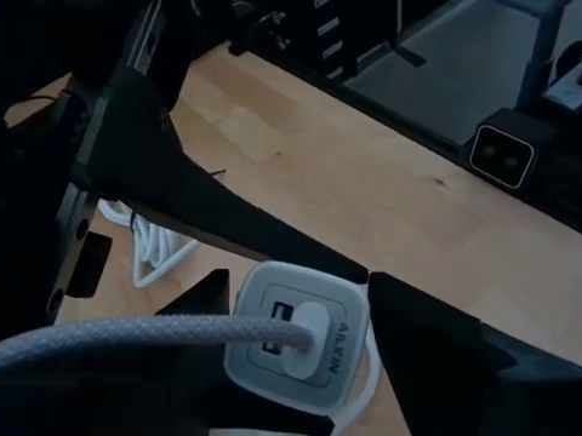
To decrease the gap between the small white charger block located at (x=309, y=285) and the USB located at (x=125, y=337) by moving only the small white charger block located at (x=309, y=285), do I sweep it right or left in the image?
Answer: Left
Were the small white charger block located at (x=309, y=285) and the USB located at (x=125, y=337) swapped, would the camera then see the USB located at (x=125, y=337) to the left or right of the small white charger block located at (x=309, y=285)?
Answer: Right
